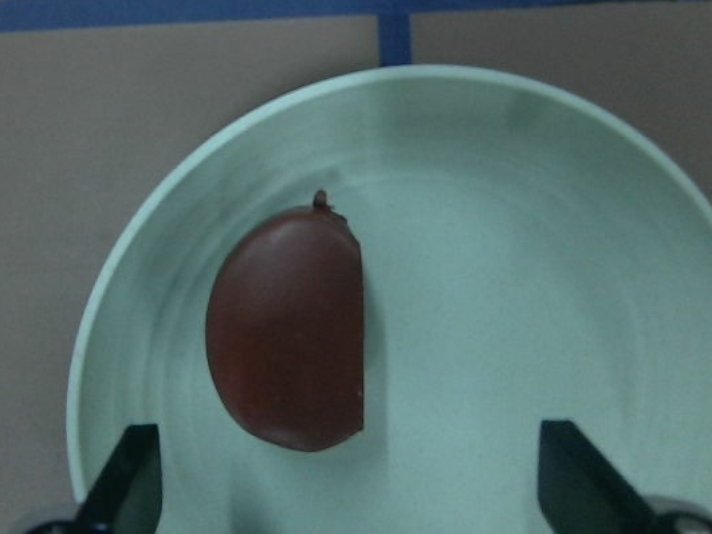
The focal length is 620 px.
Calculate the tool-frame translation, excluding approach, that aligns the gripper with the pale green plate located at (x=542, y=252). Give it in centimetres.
6 right and 4 up
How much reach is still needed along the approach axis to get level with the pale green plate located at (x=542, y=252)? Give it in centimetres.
3
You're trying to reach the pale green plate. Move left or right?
right
